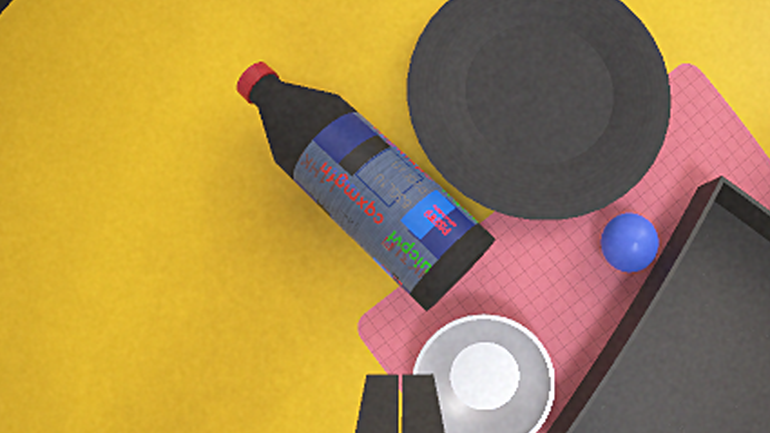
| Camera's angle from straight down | 13 degrees |
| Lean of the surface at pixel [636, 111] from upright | 76 degrees |
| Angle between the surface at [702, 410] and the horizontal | 0 degrees |
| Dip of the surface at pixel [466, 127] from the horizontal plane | 21 degrees |
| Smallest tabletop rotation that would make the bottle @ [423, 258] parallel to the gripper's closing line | 44 degrees |
